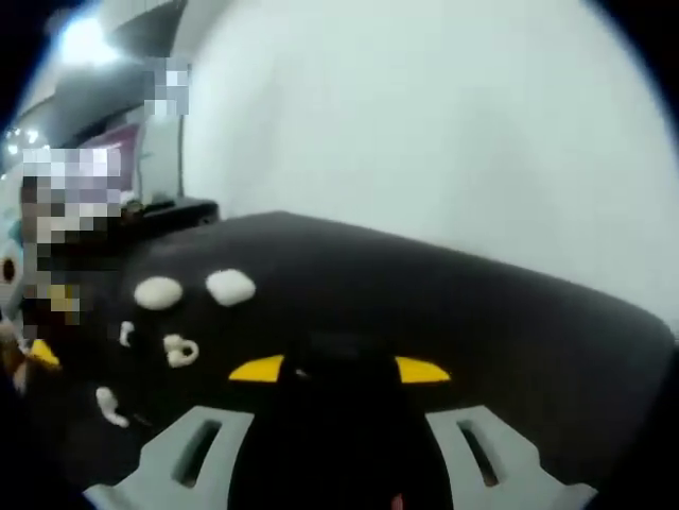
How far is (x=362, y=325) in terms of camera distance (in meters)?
0.185

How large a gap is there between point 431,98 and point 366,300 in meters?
0.383

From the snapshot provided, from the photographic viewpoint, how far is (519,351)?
13.2 centimetres

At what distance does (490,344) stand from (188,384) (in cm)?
23.3

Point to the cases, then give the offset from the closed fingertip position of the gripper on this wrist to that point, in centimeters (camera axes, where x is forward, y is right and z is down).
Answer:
[158,292], offset (5.1, -20.2, -1.8)

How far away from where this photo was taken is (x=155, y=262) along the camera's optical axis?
30.2 cm

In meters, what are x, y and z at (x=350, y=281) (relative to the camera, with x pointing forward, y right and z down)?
(0.262, 0.012, 0.028)

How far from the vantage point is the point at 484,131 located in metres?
0.281

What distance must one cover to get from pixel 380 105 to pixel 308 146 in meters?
0.243

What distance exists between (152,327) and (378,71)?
582 millimetres

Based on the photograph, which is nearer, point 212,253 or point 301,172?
point 212,253

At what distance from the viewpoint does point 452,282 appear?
0.836 feet

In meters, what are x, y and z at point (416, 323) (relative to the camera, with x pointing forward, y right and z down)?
(0.185, 0.068, 0.059)

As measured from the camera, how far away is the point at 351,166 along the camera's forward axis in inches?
19.49

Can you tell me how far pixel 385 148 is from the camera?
0.424 m

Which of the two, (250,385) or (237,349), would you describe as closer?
(250,385)

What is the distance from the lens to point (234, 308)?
0.202 m

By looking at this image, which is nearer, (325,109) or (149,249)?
(149,249)
